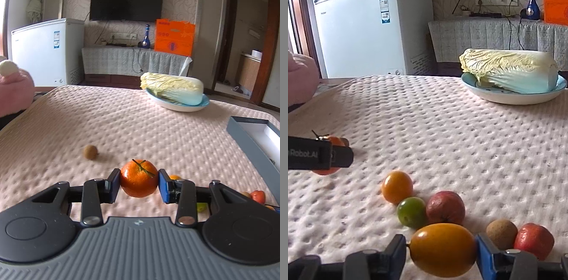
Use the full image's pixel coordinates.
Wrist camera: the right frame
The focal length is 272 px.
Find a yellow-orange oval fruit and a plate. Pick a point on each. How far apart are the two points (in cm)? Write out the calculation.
Yellow-orange oval fruit: at (443, 250), depth ≈ 12.3 cm
Plate: at (515, 97), depth ≈ 42.0 cm
Difference across the image ≈ 20.2 cm
Depth difference = 42.0 - 12.3 = 29.7 cm
Total distance = sqrt(difference across the image^2 + depth difference^2) = sqrt(20.2^2 + 29.7^2) = 35.9 cm
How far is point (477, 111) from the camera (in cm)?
44.1
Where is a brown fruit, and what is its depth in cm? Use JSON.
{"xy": [501, 233], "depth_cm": 20.3}
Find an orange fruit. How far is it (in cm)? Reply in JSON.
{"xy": [397, 186], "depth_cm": 25.9}
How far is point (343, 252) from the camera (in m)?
0.22
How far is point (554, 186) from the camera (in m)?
0.27
